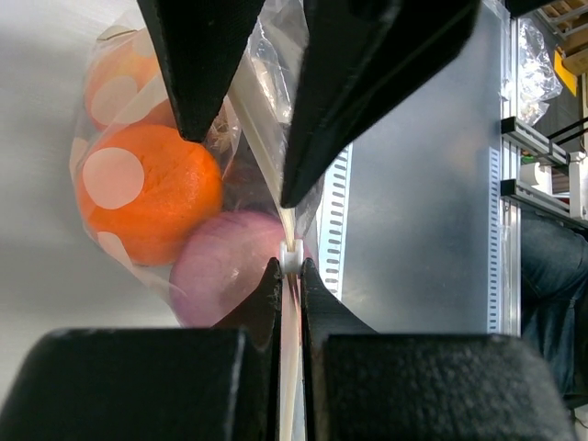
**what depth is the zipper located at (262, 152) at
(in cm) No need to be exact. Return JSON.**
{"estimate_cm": 15}

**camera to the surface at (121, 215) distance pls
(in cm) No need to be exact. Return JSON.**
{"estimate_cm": 17}

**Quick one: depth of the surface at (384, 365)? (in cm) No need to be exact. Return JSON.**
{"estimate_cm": 3}

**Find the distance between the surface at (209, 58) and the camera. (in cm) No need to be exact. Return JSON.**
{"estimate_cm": 12}

